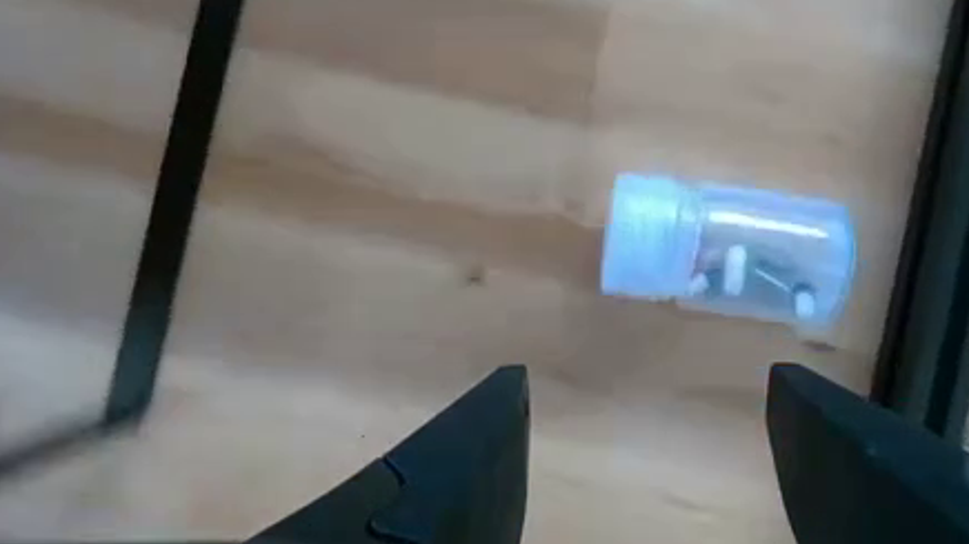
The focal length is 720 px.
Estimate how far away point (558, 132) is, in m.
0.211
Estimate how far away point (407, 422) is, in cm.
20.7
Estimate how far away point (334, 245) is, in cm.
20.5
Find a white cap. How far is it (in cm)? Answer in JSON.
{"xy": [654, 223], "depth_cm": 18.9}
